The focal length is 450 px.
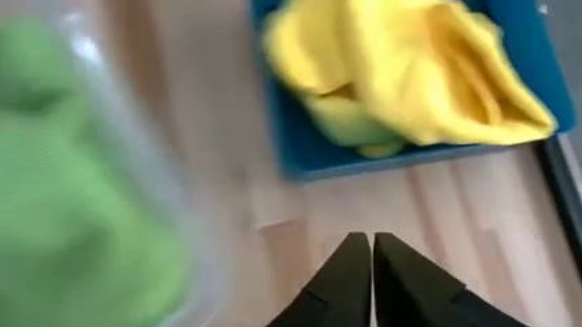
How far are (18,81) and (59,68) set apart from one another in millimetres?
18

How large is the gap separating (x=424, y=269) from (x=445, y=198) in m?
0.33

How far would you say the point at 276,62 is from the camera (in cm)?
34.2

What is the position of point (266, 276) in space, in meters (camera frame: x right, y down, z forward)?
(-0.017, 0.088, 0.346)

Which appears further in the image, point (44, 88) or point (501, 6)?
point (501, 6)

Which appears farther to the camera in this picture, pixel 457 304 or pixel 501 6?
pixel 501 6

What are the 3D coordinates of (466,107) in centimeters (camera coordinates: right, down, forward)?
(13.6, -4.3, 33.5)

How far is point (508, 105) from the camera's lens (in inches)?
13.31

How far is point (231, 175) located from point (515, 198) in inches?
10.34

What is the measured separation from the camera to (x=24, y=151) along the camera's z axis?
0.612 feet

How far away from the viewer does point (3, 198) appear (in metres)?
0.18

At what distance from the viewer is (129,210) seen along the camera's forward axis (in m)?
0.21

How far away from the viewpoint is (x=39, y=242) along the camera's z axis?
19.7cm

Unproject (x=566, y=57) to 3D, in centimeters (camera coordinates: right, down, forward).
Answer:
(107.5, -41.7, 165.2)

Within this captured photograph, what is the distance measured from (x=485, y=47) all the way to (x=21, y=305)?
333mm

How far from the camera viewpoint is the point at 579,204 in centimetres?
40.0

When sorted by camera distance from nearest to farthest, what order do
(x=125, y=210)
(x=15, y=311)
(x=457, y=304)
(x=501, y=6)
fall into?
(x=457, y=304) → (x=125, y=210) → (x=15, y=311) → (x=501, y=6)

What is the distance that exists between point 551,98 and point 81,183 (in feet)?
1.22

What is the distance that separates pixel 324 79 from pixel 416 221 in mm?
146

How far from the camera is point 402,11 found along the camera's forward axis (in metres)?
0.34

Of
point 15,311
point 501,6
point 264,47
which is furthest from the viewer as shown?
point 501,6

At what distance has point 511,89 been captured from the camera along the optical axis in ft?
1.08

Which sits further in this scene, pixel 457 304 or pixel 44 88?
pixel 44 88
